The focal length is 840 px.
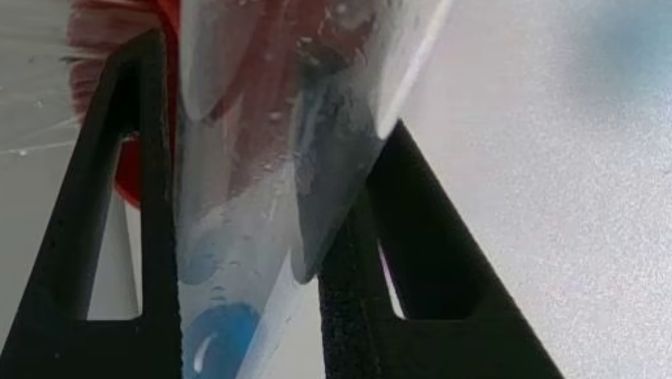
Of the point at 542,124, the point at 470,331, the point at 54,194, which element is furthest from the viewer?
the point at 54,194

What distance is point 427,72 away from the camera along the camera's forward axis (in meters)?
0.289

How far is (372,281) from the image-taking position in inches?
3.59

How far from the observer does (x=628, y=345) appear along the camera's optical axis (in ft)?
0.882

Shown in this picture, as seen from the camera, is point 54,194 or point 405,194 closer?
point 405,194

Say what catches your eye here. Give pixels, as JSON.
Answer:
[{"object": "blue liquid", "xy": [221, 358]}]

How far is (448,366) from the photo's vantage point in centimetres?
8.2

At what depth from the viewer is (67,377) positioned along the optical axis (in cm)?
7.6

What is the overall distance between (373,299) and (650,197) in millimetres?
179

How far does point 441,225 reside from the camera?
0.098 m

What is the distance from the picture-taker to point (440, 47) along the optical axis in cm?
28.1

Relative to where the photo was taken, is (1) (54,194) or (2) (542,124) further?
(1) (54,194)

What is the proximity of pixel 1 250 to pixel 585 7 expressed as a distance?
321mm

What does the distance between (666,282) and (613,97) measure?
5.2cm

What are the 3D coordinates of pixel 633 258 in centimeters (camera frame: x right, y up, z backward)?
(8.0, -1.8, -25.9)

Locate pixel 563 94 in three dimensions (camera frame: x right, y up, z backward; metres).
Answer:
(0.063, 0.028, -0.257)

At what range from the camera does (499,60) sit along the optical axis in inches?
10.55
